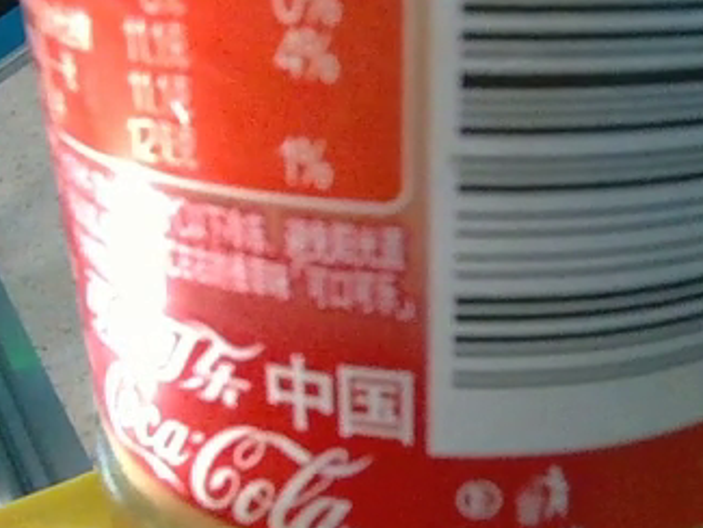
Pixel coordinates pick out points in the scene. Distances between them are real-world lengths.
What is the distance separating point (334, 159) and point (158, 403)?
24 millimetres

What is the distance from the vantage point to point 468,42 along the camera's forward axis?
4.5 cm

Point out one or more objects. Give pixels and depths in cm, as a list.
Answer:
- label [444, 120]: 4.6 cm

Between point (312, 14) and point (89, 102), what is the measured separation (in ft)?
0.060

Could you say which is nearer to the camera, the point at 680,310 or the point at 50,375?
the point at 680,310

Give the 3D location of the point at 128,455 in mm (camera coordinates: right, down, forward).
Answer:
(-16, 14, 66)

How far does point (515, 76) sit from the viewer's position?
1.78 inches

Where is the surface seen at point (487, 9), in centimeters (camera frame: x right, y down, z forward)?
(0.7, -1.4, 4.4)

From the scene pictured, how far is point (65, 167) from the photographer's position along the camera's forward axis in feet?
0.205

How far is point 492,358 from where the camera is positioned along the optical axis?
0.051 meters

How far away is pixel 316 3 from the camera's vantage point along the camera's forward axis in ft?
0.148

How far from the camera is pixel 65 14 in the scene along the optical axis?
0.178 ft

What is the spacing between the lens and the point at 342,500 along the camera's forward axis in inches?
2.21

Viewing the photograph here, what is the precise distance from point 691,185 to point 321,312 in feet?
0.077

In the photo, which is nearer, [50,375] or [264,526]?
[264,526]

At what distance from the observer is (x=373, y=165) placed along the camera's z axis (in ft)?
0.157

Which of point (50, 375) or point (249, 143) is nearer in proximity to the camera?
point (249, 143)

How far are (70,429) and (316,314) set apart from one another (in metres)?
0.497
